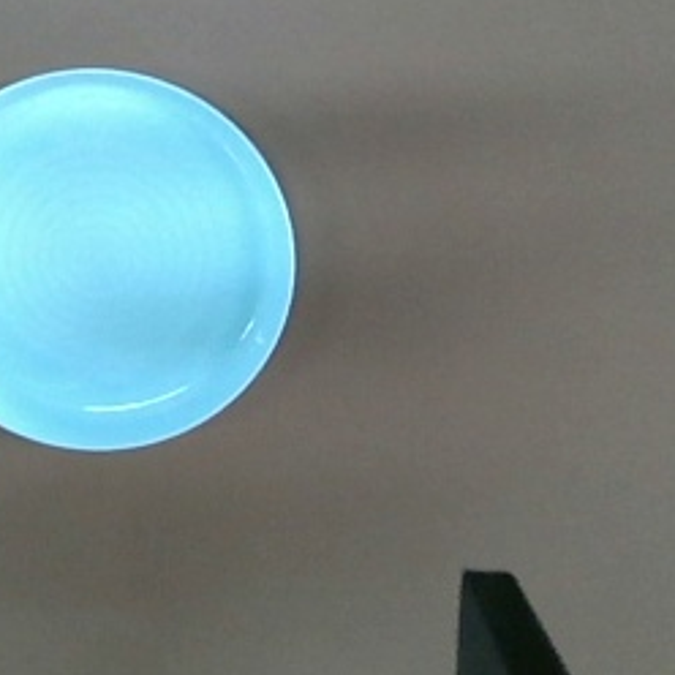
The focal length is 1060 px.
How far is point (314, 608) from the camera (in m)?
0.555
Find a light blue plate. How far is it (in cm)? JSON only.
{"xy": [93, 232], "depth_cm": 50.2}
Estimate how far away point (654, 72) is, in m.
0.498
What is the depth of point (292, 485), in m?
0.538
